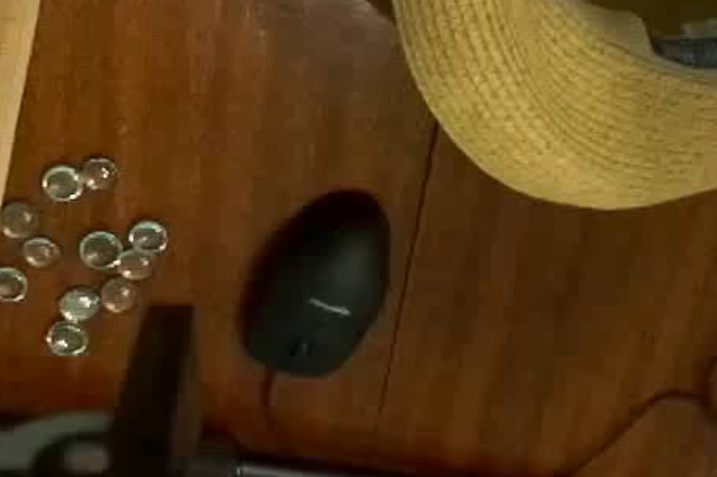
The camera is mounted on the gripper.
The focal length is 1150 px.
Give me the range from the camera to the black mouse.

57.4 centimetres

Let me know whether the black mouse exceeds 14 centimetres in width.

no

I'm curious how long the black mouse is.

10.3 centimetres

